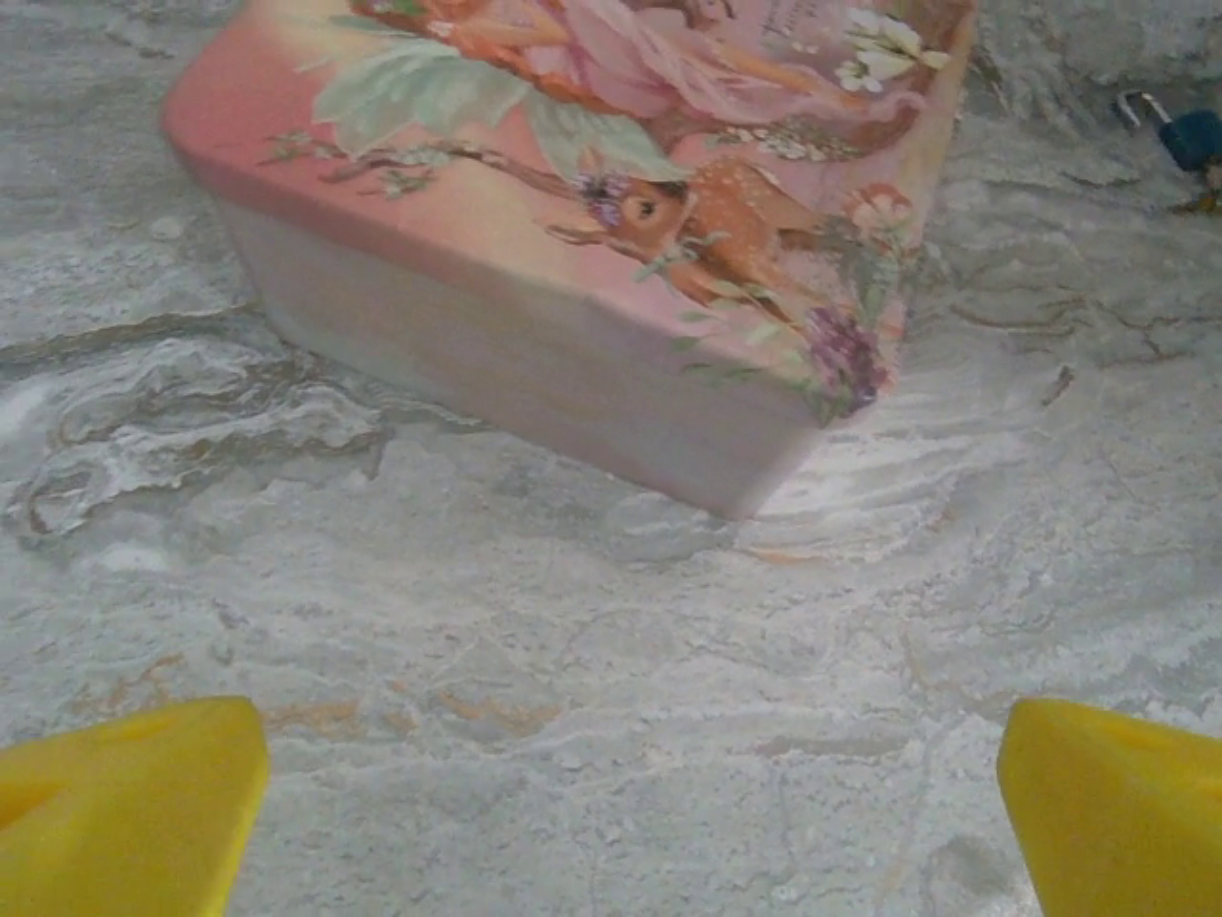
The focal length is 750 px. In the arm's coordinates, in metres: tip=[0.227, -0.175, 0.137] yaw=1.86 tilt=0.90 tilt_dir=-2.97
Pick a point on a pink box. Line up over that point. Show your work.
Pink box: at (617, 228)
Spot straight below the gripper: (560, 782)
Gap right in the image ≈ 0.001 m
Gap up in the image ≈ 0.113 m
Image right, in the arm's axes = (cos(yaw), sin(yaw)) = (cos(1.86), sin(1.86)) = (-0.285, 0.958)
Image up, in the arm's axes = (-sin(yaw), cos(yaw)) = (-0.958, -0.285)
Move = gap right · image right + gap up · image up = 0.001 · (-0.285, 0.958) + 0.113 · (-0.958, -0.285) = (-0.109, -0.031) m
Goal = tip + move = (0.227, -0.175) + (-0.109, -0.031) = (0.118, -0.206) m
Distance to move = √((-0.109)² + (-0.031)²) = 0.113 m
Already lined up (within 0.02 m)? 0.113 ≥ 0.02, so no
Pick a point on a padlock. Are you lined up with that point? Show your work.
Padlock: at (1190, 134)
Spot straight below the gripper: (560, 782)
Gap right in the image ≈ 0.277 m
Gap up in the image ≈ 0.275 m
Image right, in the arm's axes = (cos(yaw), sin(yaw)) = (cos(1.86), sin(1.86)) = (-0.285, 0.958)
Image up, in the arm's axes = (-sin(yaw), cos(yaw)) = (-0.958, -0.285)
Move = gap right · image right + gap up · image up = 0.277 · (-0.285, 0.958) + 0.275 · (-0.958, -0.285) = (-0.342, 0.187) m
Goal = tip + move = (0.227, -0.175) + (-0.342, 0.187) = (-0.115, 0.012) m
Distance to move = √((-0.342)² + 0.187²) = 0.390 m
Lined up (within 0.02 m)? 0.390 ≥ 0.02, so no
